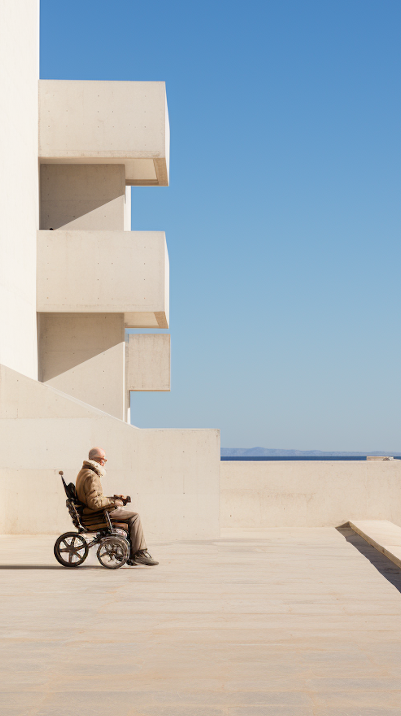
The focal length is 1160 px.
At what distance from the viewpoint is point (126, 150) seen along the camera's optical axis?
23915 mm

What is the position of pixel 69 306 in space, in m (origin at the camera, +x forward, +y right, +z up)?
(23.44, -2.66, 1.04)

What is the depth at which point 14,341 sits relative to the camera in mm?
21036

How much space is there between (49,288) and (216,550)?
28.6 ft

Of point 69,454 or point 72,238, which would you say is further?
point 72,238

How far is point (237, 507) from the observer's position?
73.4ft

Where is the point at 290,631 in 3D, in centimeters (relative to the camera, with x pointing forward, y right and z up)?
(887, 67, -204)

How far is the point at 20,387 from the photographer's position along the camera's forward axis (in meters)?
19.4

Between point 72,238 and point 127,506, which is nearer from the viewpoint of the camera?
point 127,506

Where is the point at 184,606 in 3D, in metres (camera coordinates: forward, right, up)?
(10.33, -0.15, -2.16)

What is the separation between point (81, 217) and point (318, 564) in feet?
41.1

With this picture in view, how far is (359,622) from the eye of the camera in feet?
30.3

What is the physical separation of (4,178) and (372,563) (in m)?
9.31

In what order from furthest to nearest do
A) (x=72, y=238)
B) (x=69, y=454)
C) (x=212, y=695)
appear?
(x=72, y=238) → (x=69, y=454) → (x=212, y=695)

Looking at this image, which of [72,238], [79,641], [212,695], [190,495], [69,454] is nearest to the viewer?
[212,695]

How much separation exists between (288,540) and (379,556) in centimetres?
340

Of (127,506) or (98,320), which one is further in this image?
(98,320)

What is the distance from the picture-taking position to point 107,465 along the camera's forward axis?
60.0ft

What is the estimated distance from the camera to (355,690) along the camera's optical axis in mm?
6647

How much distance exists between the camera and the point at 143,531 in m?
14.8

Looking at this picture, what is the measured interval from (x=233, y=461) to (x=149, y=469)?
520 centimetres

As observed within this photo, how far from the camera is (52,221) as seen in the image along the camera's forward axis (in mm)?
24990

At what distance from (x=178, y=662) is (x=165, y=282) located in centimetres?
1637
